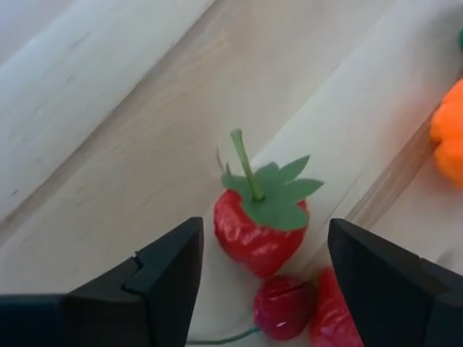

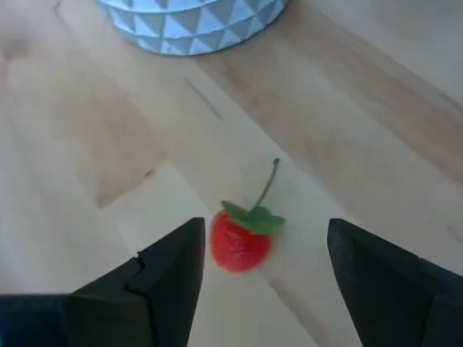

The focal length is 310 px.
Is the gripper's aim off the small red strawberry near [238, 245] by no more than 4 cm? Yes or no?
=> Yes
